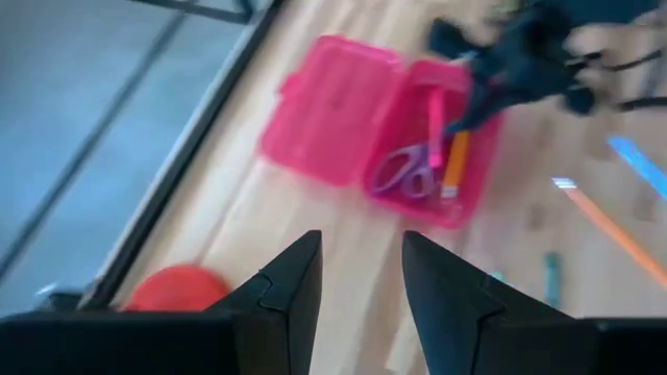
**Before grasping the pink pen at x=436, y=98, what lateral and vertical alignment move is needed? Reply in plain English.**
Jog 5.1 inches to the right and 0.6 inches up.

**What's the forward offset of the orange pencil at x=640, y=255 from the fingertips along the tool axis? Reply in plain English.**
Something like 8.8 inches.

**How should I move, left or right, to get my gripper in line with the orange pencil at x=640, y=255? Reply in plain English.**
Right.

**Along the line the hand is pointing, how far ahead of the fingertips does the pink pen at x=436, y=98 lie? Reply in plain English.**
15.5 inches along the approach axis.

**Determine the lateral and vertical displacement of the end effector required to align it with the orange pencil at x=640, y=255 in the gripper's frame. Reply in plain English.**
The sideways and vertical offset from the gripper's axis to the orange pencil at x=640, y=255 is 12.7 inches to the right and 5.4 inches down.

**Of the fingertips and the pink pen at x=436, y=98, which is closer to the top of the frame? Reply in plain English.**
The pink pen at x=436, y=98 is closer to the top edge than the fingertips.

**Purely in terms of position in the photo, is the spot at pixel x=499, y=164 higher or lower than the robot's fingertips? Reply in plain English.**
In the photo, the spot at pixel x=499, y=164 appears higher than the robot's fingertips.

